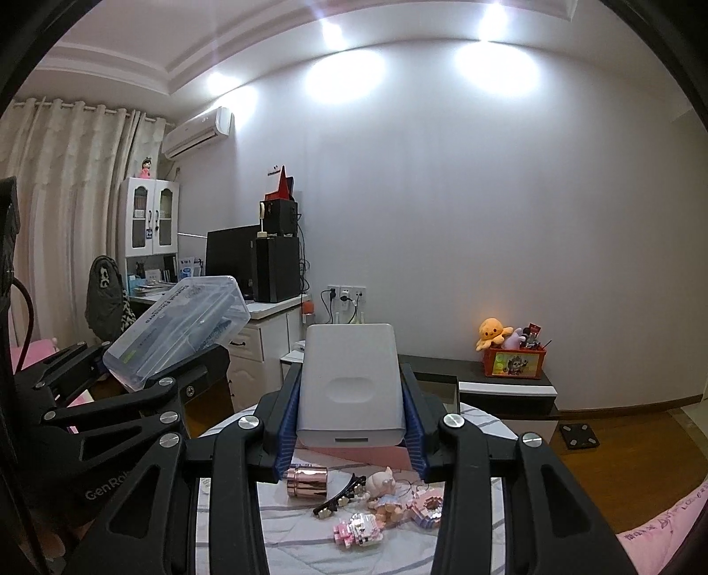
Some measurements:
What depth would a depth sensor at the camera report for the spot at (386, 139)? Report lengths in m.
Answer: Around 1.39 meters.
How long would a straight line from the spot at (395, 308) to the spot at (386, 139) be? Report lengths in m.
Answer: About 1.00 meters, straight-line.
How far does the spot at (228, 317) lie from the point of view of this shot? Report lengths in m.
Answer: Around 0.14 meters.
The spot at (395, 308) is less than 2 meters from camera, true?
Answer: yes
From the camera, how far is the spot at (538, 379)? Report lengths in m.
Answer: Maybe 1.11 meters.
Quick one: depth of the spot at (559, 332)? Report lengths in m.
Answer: I'd say 1.22 meters.
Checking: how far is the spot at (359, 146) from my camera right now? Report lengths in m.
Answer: Close to 1.45 meters.
